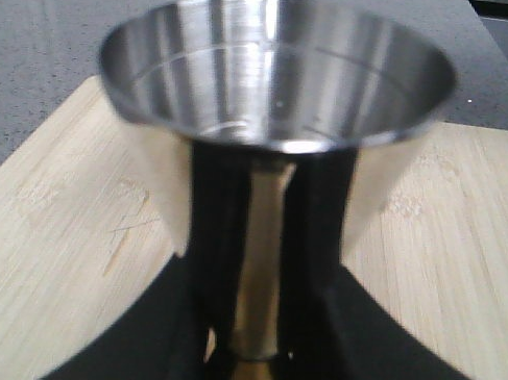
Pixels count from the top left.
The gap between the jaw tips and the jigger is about 0.045 m.
